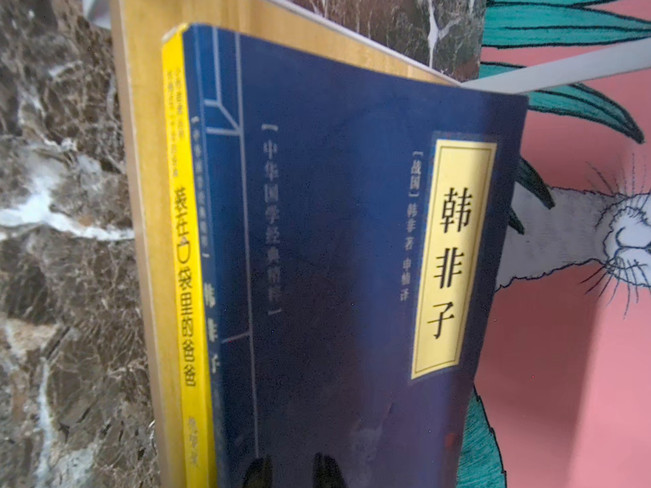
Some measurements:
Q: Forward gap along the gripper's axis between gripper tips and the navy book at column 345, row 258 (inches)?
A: 1.6 in.
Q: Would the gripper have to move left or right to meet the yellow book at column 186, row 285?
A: Left.
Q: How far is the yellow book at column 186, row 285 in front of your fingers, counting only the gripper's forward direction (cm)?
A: 3.1 cm.
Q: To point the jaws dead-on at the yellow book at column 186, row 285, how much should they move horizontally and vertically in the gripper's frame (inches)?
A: Left: 1.2 in; up: 1.6 in.
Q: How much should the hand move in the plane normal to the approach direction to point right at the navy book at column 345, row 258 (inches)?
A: Right: 0.8 in; up: 1.7 in.
